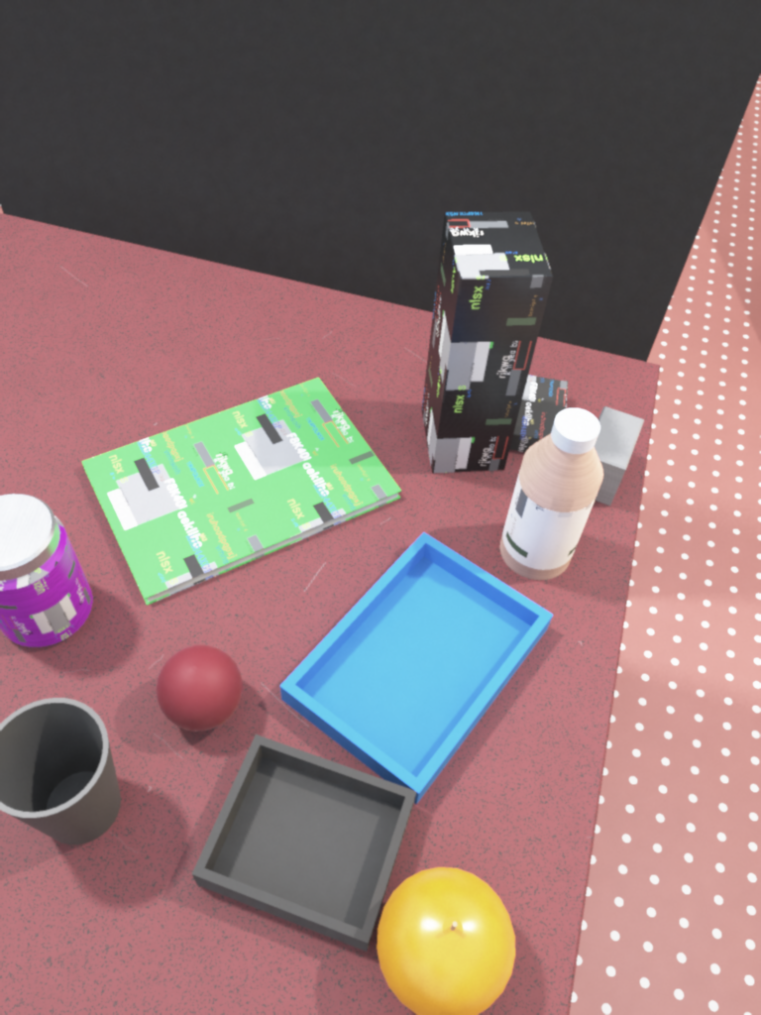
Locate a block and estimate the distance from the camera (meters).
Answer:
(614, 449), 0.679 meters

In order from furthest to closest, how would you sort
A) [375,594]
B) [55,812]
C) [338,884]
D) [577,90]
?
[577,90], [375,594], [338,884], [55,812]

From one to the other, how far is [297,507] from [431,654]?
165 mm

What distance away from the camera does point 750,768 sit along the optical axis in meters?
1.284

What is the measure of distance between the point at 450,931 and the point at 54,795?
267 mm

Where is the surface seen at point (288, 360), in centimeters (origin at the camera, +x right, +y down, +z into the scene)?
(-8.8, -14.1, 79.9)

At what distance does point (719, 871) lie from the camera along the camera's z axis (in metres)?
1.189

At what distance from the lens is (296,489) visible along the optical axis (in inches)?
27.19

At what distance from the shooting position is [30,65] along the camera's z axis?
967 millimetres

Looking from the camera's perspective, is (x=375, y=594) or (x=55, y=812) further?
(x=375, y=594)

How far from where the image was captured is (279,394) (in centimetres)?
75.6

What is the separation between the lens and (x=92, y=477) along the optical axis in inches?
27.12

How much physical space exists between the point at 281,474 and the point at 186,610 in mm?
142

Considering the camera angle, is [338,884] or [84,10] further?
[84,10]

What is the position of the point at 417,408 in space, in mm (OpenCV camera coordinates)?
(34, -91, 768)

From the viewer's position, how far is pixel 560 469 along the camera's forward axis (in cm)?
57.0

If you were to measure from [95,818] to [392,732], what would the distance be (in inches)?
7.72

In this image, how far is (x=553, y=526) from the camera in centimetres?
60.3

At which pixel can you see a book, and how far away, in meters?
[236, 487], 0.689 meters
